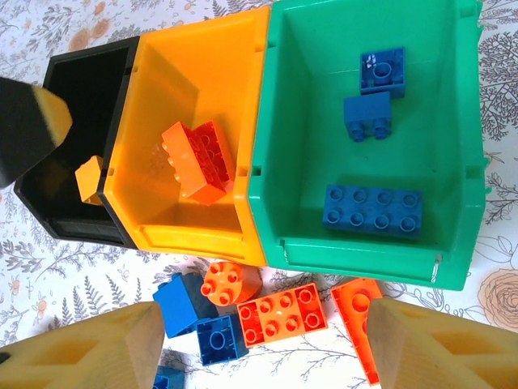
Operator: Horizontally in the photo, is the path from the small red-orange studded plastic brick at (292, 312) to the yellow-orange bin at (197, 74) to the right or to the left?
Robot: left
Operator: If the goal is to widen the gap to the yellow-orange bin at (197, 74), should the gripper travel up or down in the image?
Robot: down
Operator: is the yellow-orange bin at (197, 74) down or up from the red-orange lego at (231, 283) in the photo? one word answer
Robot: up
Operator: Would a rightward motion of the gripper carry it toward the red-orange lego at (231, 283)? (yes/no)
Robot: no
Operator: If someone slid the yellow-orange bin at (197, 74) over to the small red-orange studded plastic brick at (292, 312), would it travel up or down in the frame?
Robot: down
